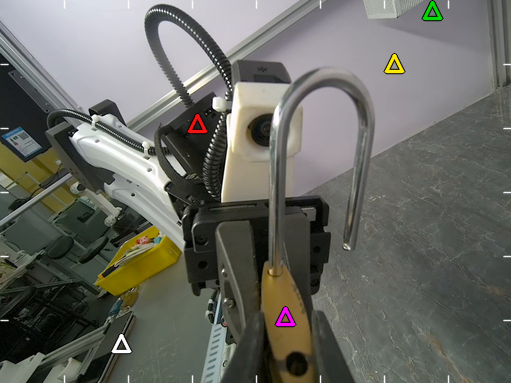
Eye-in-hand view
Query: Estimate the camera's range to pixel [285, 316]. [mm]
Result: 85
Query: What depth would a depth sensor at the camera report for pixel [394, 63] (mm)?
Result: 565
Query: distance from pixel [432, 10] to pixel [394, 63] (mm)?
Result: 127
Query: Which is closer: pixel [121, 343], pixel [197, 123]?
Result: pixel [197, 123]
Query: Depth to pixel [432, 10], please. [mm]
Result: 510
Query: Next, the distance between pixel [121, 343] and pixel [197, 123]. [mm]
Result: 684
